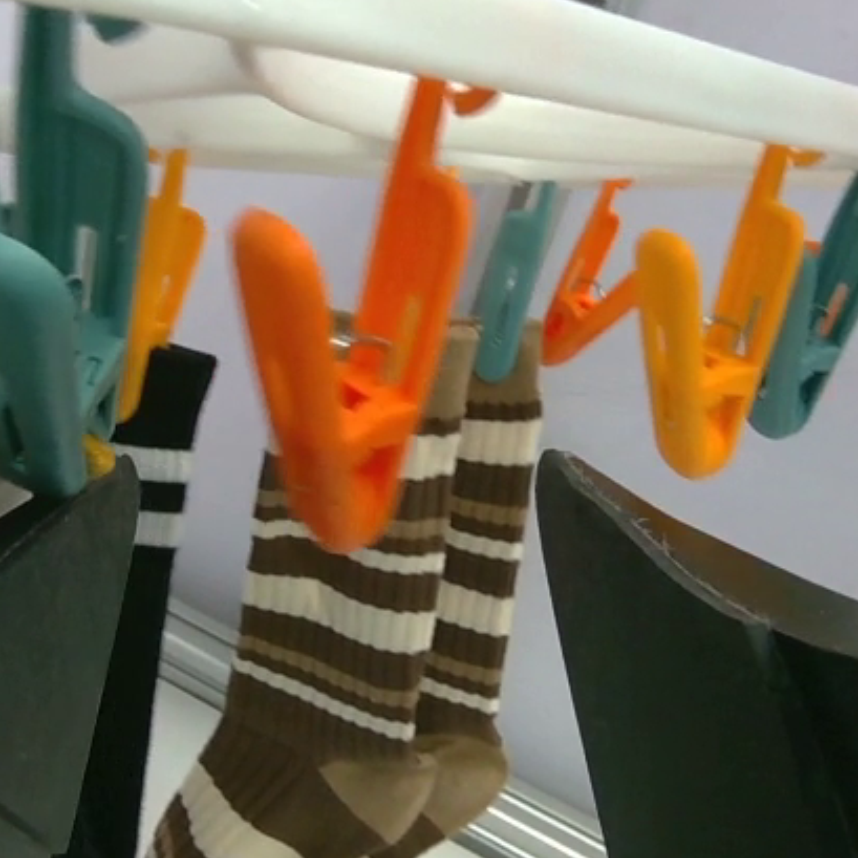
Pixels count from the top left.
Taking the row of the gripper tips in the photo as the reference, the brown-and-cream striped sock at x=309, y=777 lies below it.
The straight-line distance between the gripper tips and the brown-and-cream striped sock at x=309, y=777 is 20.8cm.
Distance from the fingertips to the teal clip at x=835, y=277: 14.0cm.
